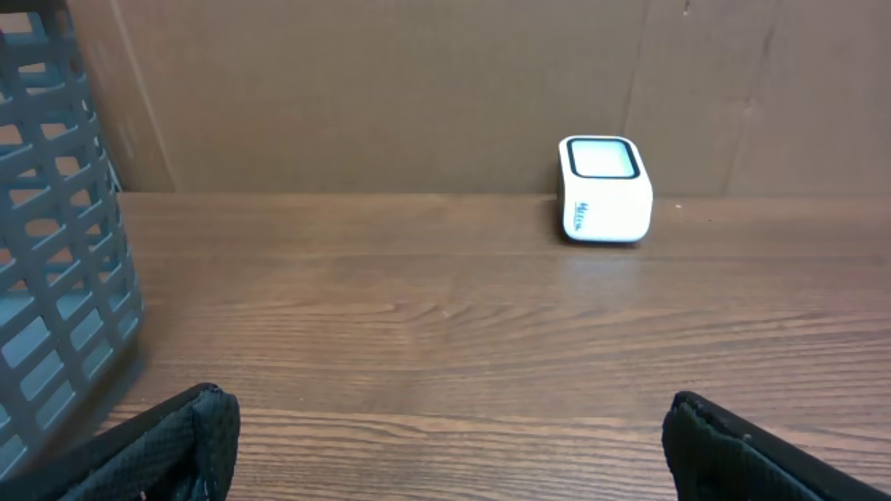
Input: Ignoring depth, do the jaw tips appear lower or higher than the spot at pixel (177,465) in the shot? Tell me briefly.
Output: The jaw tips are higher in the shot.
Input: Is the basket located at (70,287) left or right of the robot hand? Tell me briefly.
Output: The basket located at (70,287)? left.
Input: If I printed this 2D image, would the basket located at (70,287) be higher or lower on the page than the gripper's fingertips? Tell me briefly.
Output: In the 2D image, the basket located at (70,287) appears higher than the gripper's fingertips.
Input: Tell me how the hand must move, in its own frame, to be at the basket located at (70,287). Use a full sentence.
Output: Move the gripper 21.5 cm to the left, 5.8 cm down and 14.9 cm forward.
